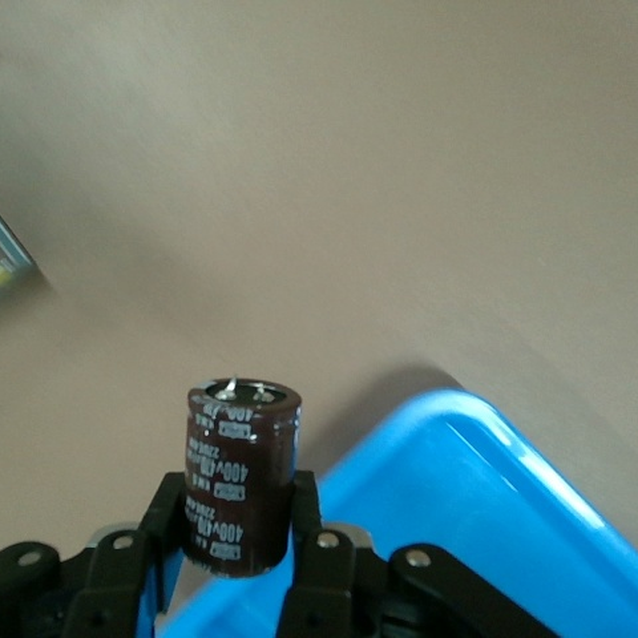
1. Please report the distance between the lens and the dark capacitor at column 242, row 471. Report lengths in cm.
Around 12.8 cm
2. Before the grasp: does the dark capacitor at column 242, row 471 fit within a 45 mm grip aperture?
Yes
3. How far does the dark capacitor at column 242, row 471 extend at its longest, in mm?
Around 52 mm
